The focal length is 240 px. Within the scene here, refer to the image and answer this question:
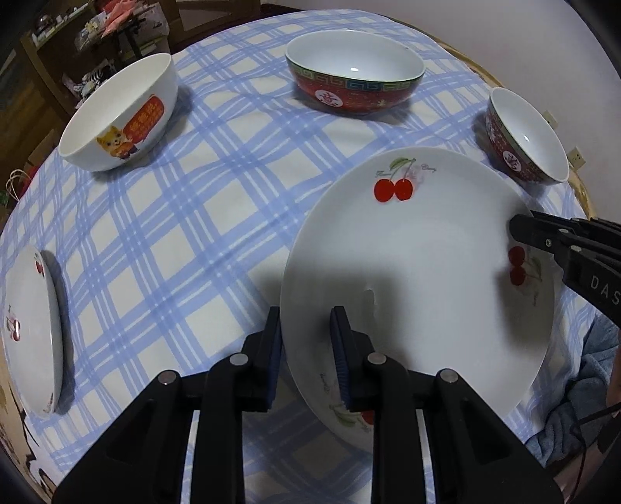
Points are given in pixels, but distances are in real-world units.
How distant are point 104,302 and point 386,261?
20.0 centimetres

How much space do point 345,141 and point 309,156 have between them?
0.028 metres

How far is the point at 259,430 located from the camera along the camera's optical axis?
111 mm

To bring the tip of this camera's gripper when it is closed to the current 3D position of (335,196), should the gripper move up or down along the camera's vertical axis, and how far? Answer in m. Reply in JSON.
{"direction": "up", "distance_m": 0.064}

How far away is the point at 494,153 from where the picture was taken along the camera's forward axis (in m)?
0.164

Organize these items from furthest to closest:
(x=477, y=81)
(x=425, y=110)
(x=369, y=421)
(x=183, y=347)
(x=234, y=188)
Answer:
1. (x=477, y=81)
2. (x=425, y=110)
3. (x=234, y=188)
4. (x=183, y=347)
5. (x=369, y=421)

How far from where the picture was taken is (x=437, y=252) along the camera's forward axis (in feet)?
0.457

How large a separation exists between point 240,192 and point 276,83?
0.130 meters

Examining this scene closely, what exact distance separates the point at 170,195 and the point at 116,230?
0.185 feet

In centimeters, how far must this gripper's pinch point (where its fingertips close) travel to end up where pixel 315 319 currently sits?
1.3

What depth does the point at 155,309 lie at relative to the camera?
0.130 meters

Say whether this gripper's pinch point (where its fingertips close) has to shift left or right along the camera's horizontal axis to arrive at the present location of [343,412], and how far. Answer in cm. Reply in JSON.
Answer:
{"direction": "right", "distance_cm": 1.9}

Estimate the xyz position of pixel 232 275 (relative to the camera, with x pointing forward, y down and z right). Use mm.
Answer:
(137, 13, -45)

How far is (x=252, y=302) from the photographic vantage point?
0.438 ft

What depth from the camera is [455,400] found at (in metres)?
0.053

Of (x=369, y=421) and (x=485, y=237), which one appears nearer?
(x=369, y=421)

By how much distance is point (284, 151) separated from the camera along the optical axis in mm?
156

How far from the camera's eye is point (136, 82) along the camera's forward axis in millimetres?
151

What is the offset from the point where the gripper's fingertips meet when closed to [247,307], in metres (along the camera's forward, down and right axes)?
(0.002, -0.003, -0.034)

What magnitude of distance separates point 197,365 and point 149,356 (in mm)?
37

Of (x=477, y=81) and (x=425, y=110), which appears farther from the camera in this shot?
(x=477, y=81)

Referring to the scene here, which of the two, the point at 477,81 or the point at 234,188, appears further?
the point at 477,81

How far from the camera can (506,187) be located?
117 mm

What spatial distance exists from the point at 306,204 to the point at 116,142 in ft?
0.496

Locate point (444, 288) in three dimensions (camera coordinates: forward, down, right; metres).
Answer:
(0.134, 0.023, 0.088)

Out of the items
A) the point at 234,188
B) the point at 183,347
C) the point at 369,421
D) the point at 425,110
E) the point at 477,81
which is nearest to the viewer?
the point at 369,421

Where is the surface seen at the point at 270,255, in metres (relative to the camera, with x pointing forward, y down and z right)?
(0.139, 0.002, -0.022)
